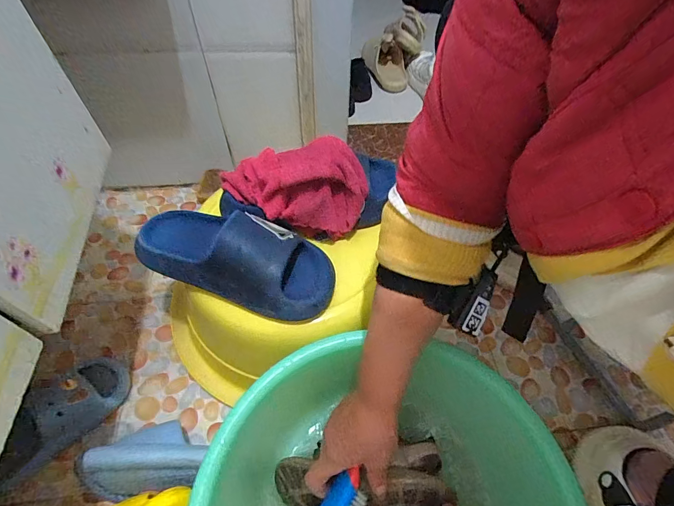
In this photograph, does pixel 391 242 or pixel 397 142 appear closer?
pixel 391 242

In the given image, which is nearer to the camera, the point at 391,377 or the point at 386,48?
the point at 391,377

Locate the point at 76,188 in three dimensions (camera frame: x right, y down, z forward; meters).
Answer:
(-0.286, -0.070, 0.403)

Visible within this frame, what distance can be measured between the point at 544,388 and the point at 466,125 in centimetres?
51.1

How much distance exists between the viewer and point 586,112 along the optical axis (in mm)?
175

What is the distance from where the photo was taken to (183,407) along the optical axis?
1.804 ft

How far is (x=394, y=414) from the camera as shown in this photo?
1.179 feet

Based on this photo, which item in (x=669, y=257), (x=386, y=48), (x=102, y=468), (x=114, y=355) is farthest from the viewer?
(x=386, y=48)

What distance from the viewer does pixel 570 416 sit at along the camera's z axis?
0.54m

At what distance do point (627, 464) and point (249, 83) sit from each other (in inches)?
32.92

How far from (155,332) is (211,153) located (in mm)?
448

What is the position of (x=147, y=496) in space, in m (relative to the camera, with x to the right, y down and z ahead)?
(-0.226, 0.289, 0.425)

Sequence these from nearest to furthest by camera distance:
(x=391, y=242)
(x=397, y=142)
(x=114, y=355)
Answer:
(x=391, y=242) < (x=114, y=355) < (x=397, y=142)

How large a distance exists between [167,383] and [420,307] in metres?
0.45

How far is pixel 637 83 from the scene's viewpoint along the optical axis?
0.507ft

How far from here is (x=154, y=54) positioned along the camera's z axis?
1.923ft

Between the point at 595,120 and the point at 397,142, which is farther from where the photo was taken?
the point at 397,142

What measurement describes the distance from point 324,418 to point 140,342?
0.33m

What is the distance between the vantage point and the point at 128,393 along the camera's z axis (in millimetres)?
554

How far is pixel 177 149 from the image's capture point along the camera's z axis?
821mm

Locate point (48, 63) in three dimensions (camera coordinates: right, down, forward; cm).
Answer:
(-30.0, -19.7, 38.6)

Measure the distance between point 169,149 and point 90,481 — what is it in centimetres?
63.7

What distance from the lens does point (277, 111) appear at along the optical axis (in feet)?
2.65
